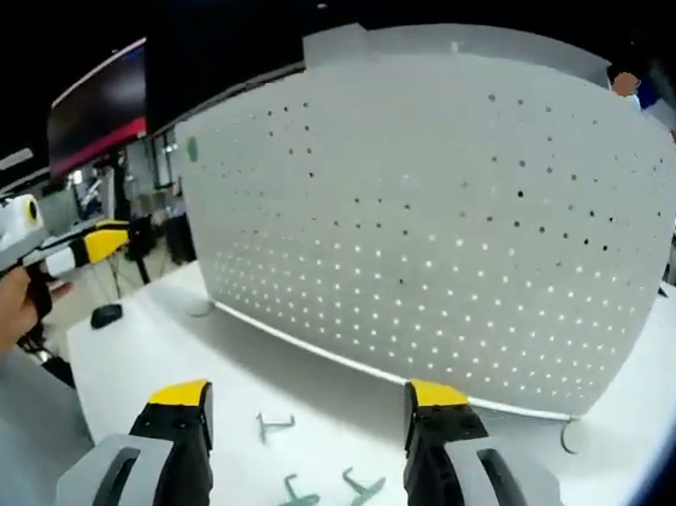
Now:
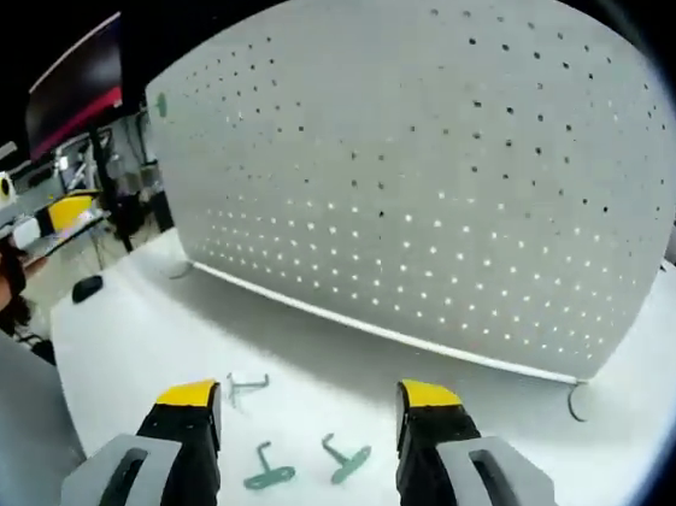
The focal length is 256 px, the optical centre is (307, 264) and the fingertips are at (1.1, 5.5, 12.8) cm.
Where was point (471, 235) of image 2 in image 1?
[482, 280]
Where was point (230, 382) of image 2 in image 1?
[260, 422]
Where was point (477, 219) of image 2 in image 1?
[489, 264]
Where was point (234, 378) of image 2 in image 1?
[263, 419]
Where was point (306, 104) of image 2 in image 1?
[333, 159]
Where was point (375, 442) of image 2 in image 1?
[390, 474]
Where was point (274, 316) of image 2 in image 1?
[297, 361]
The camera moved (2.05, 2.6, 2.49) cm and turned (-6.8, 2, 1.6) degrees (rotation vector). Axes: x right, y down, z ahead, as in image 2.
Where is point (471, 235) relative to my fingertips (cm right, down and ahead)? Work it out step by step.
In image 1: (482, 280)
Lens distortion: too large to triangulate
Estimated depth ≈ 17.7 cm
Right of the camera ≈ 13.4 cm
Down from the camera ≈ -2.4 cm
From the fingertips = (right, down, depth) − fingertips = (13.4, -2.4, 17.7) − (1.1, 5.5, 12.8) = (12.3, -7.9, 4.9) cm
Is that point where the fingertips would close? no
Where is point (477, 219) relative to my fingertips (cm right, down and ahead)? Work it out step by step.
In image 1: (489, 264)
Lens distortion: too large to triangulate
Estimated depth ≈ 16.8 cm
Right of the camera ≈ 13.5 cm
Down from the camera ≈ -3.5 cm
From the fingertips = (right, down, depth) − fingertips = (13.5, -3.5, 16.8) − (1.1, 5.5, 12.8) = (12.4, -9.0, 4.0) cm
Is that point where the fingertips would close? no
